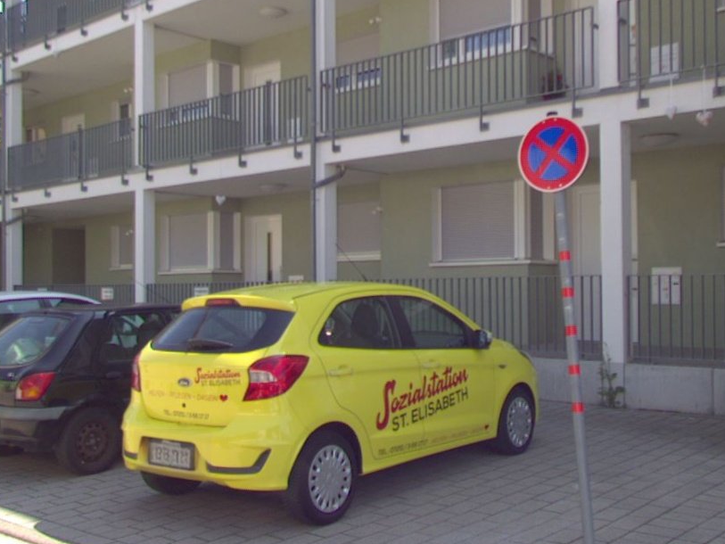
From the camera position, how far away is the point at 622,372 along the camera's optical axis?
9.85 m

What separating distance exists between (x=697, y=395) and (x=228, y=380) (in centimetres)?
581

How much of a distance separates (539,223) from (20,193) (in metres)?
12.1

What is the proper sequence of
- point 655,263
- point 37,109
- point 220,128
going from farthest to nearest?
point 37,109
point 220,128
point 655,263

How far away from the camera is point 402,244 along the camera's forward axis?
14.1 metres

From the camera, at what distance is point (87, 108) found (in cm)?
2202

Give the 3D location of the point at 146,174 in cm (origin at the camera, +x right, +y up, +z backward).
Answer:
(-389, 171, -1609)

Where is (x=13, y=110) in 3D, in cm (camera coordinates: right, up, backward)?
(-778, 351, -1989)

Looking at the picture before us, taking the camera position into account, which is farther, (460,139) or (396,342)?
(460,139)

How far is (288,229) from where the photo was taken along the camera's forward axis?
55.9 feet

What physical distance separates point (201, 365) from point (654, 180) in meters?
8.26

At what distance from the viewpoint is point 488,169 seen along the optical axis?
13.0m

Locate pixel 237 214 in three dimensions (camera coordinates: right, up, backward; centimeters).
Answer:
(-251, 113, -1793)

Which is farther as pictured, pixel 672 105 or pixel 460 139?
pixel 460 139

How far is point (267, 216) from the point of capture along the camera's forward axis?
17.4 metres

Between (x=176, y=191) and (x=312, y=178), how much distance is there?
358 cm

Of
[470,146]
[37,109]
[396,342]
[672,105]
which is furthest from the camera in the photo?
[37,109]

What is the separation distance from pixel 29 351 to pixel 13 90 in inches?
553

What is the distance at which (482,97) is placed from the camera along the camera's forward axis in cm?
1304

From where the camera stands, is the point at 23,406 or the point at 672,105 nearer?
the point at 23,406

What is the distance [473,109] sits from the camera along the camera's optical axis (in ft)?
43.1

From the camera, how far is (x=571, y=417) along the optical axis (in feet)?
32.5

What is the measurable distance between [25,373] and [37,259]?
57.2 ft
